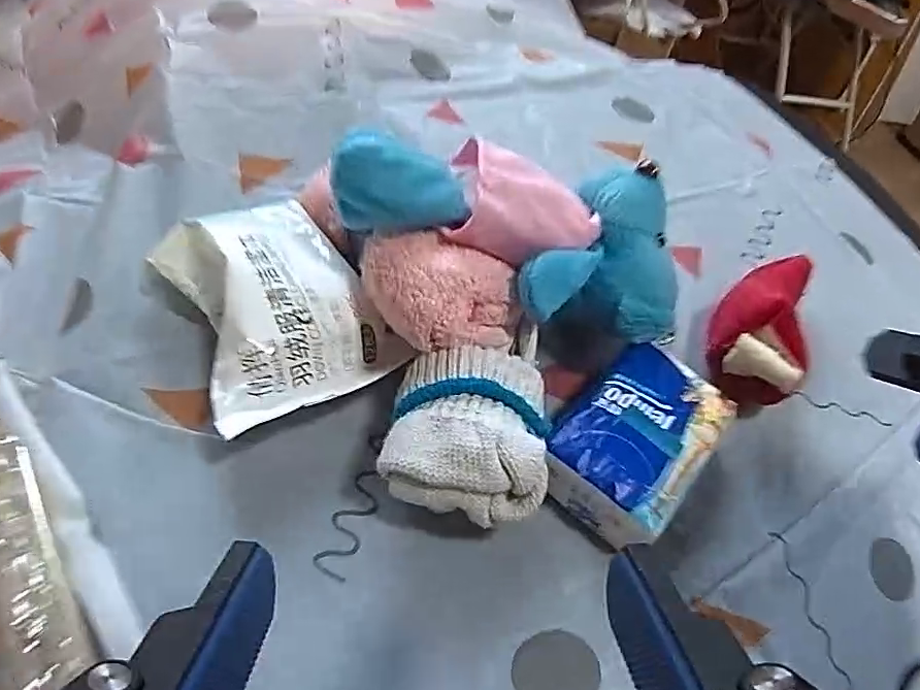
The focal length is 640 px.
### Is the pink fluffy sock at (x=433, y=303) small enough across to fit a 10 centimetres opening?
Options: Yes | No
Yes

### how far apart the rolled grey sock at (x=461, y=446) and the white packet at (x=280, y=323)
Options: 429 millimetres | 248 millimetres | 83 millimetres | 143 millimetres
83 millimetres

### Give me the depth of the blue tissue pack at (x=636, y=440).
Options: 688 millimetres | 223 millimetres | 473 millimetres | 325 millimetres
223 millimetres

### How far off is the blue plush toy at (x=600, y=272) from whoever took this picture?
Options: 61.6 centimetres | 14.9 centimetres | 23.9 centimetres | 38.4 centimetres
23.9 centimetres

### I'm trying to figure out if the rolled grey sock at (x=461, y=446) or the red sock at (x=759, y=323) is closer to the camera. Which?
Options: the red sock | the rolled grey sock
the rolled grey sock

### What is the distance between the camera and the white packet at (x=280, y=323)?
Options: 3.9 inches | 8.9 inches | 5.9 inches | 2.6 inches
8.9 inches

